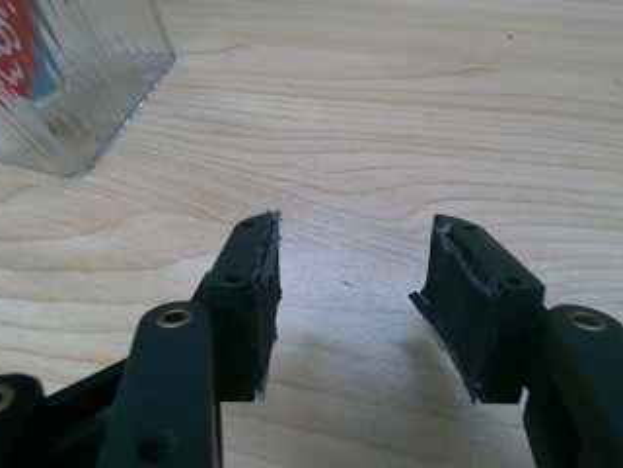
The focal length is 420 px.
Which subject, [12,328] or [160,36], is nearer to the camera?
[12,328]

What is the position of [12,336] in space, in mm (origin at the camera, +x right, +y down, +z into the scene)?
(-94, 32, 134)

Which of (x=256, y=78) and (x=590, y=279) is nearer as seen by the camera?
(x=590, y=279)

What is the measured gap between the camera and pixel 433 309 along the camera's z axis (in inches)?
4.61

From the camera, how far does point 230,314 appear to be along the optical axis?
74mm

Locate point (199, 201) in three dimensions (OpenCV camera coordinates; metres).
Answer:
(-0.040, -0.011, 0.152)

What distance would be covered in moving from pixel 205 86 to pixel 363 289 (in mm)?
118

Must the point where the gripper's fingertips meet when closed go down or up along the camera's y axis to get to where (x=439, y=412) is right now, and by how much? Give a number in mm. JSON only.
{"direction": "down", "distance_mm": 38}

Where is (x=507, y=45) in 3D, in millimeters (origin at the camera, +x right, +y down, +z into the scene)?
(82, -79, 174)

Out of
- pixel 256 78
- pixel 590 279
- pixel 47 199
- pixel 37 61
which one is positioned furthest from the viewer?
pixel 256 78

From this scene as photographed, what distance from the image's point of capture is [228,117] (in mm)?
173

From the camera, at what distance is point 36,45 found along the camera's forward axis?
136mm

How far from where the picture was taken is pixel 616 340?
0.202 feet

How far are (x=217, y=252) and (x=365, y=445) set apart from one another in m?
0.073

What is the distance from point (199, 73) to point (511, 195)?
0.142 meters

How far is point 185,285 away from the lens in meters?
0.134

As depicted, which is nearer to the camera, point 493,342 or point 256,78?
point 493,342

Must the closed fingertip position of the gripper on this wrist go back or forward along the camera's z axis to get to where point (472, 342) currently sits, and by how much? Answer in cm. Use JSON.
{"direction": "back", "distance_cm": 3.3}

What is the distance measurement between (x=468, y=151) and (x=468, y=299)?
0.272 ft

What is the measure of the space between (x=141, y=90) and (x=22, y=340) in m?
0.108

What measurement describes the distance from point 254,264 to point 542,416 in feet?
0.180

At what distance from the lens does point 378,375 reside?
112 mm

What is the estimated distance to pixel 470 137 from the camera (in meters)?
0.150

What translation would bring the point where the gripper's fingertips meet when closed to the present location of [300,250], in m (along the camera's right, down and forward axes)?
(-0.015, -0.001, 0.023)

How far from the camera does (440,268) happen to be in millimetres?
93

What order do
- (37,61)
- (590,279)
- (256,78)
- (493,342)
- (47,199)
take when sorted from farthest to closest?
(256,78) → (47,199) → (37,61) → (590,279) → (493,342)

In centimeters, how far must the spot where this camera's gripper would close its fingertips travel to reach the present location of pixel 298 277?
2.5
